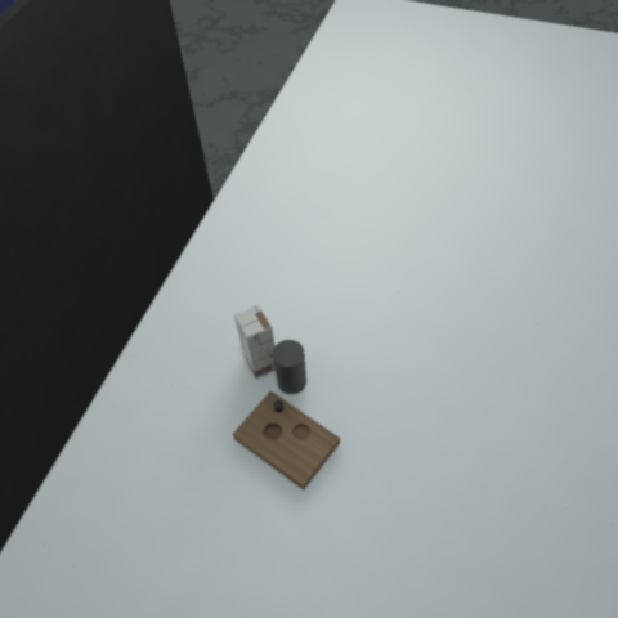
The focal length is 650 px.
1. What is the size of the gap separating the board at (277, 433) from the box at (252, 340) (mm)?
25 mm
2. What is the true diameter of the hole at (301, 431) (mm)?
18 mm
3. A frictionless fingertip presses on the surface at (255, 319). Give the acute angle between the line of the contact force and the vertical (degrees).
0 deg
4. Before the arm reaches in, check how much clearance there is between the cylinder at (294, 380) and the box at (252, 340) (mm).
5 mm
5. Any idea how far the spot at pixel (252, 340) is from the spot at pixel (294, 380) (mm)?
62 mm
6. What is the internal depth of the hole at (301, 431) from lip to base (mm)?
7 mm
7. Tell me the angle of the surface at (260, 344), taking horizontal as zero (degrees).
90 deg
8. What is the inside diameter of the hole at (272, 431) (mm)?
19 mm
